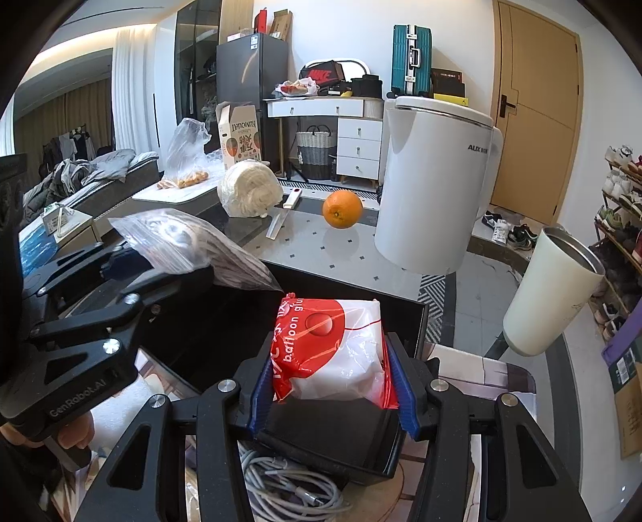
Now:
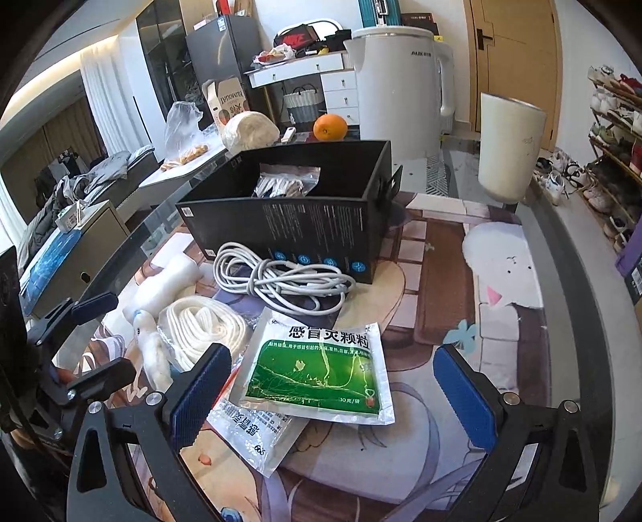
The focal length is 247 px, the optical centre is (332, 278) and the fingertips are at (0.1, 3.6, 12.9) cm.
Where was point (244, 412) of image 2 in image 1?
out of view
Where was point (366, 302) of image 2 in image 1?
[357, 508]
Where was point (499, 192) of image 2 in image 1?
[523, 348]
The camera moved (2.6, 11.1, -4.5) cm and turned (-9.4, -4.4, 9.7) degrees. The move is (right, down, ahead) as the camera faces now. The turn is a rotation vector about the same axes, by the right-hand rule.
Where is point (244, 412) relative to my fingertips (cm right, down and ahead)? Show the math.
Same point in image 1: out of view, so can't triangulate
Estimated depth ≈ 12.3 cm
Right of the camera ≈ -5.2 cm
Down from the camera ≈ 7.9 cm
Offset = (right, down, depth) - fingertips = (-5.2, 7.9, 12.3) - (0.1, 3.6, 12.9) = (-5.3, 4.3, -0.6) cm
Between the fingers? no
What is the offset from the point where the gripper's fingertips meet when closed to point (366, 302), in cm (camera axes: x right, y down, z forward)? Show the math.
Same point in image 1: (357, 508)
Lens distortion: too large to triangulate
Estimated depth ≈ 17.8 cm
Right of the camera = (x - centre x) · depth / focal length = (366 - 332) · 17.8 / 247 = 2.5 cm
Down from the camera = (y - centre y) · depth / focal length = (302 - 278) · 17.8 / 247 = 1.7 cm
Offset = (right, down, depth) - fingertips = (2.5, 1.7, 17.8) - (0.1, 3.6, 12.9) = (2.4, -1.9, 4.9) cm
Between the fingers? no
